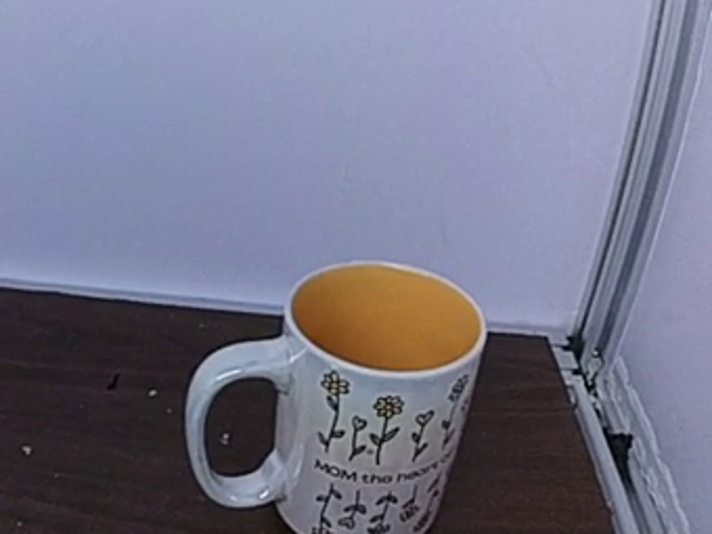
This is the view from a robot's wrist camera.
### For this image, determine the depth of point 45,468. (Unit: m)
around 0.349 meters

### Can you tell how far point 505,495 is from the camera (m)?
around 0.377 meters

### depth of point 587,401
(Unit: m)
around 0.468 meters

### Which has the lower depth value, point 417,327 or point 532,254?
point 417,327

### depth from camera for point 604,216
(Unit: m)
around 0.506 meters

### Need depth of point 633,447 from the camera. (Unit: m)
around 0.465 meters

